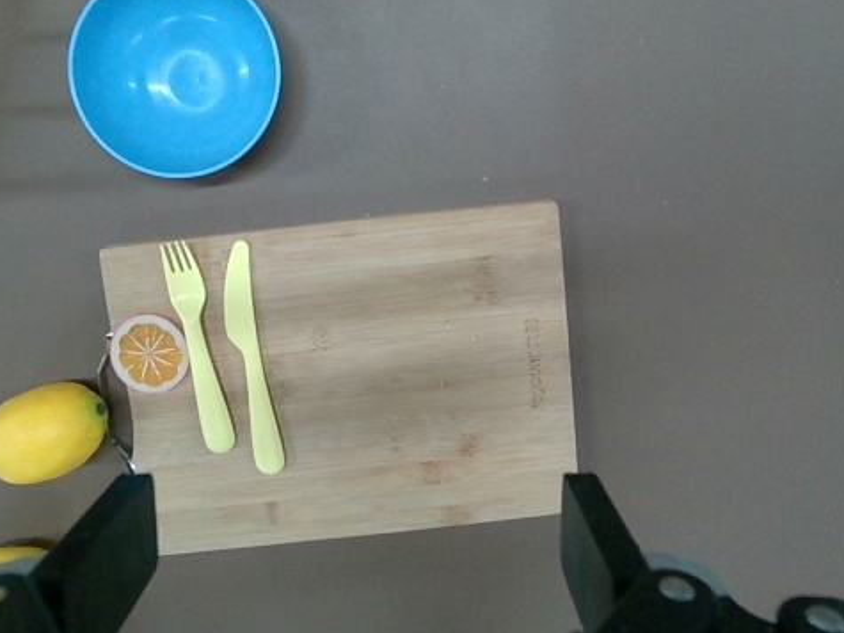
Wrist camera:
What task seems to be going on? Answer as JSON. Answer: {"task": "arranging toy food and cutlery on a wooden board"}
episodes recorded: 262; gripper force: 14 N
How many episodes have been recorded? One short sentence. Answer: 262 episodes have been recorded.
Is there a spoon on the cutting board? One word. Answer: No
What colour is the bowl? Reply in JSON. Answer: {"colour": "blue"}
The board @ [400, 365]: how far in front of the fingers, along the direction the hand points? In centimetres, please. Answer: 33.3 cm
